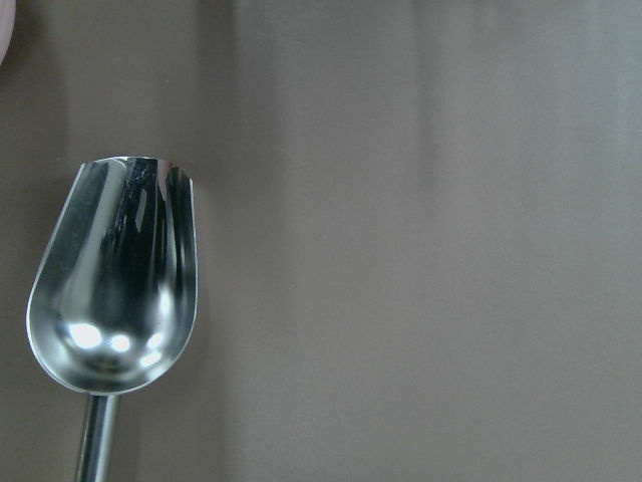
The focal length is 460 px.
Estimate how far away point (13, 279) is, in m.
0.310
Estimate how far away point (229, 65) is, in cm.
31.2
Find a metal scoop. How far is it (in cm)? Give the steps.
Position in the image: (114, 280)
Edges: (31, 291), (186, 343)
Span in pixels = √((186 − 31)² + (343 − 291)²) = 163 px
Physical span ≈ 9.4 cm
Depth = focal length × physical span ÷ span in pixels = 460 × 9.4 ÷ 163 = 26.5 cm
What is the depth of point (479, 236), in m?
0.324
